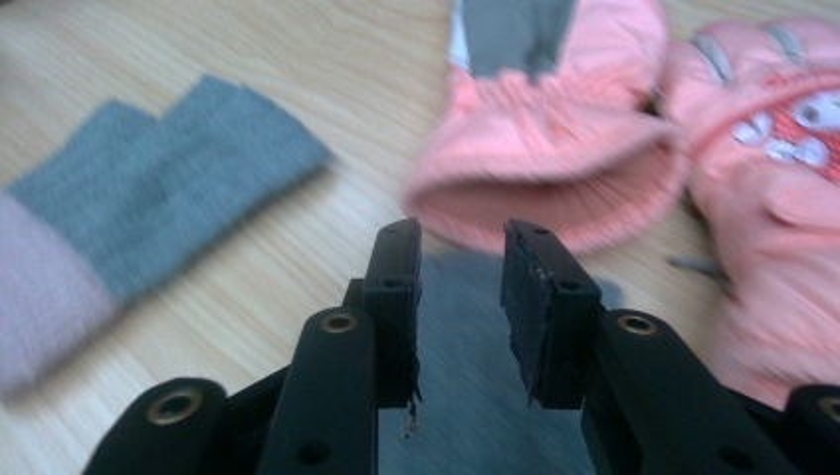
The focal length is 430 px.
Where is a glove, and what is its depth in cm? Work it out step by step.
Location: (547, 153)
Edges: (438, 126), (672, 126)
Span in pixels = 672 - 438 = 234 px
True span ≈ 8.1 cm
Distance = focal length * true span / span in pixels = 430 * 8.1 / 234 = 14.9 cm
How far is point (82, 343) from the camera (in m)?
0.16
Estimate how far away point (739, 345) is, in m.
0.12
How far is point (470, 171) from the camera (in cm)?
14.3
